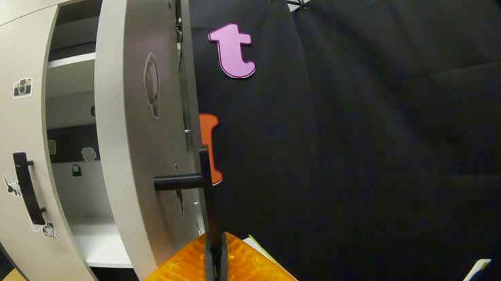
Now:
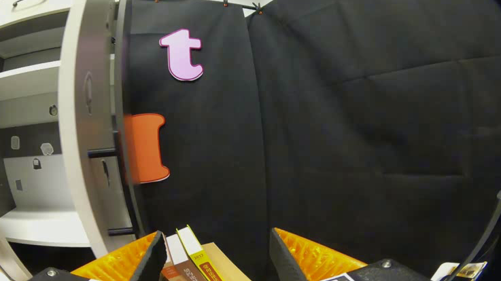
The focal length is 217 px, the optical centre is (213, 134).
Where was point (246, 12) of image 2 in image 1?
[291, 7]
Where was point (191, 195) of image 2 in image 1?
[245, 201]
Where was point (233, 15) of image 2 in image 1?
[279, 11]
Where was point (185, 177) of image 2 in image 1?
[239, 181]
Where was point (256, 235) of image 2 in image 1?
[312, 241]
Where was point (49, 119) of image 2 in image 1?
[90, 120]
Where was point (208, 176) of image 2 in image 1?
[263, 180]
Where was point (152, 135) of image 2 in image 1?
[206, 137]
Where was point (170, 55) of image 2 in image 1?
[221, 50]
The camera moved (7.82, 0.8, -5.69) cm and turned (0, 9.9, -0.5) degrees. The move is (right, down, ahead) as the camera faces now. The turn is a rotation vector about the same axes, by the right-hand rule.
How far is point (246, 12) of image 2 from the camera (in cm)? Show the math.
Same point in image 1: (291, 7)
Lens distortion: too large to triangulate
Estimated depth ≈ 113.0 cm
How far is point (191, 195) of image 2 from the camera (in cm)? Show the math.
Same point in image 1: (245, 201)
Lens distortion: too large to triangulate
Estimated depth ≈ 91.5 cm
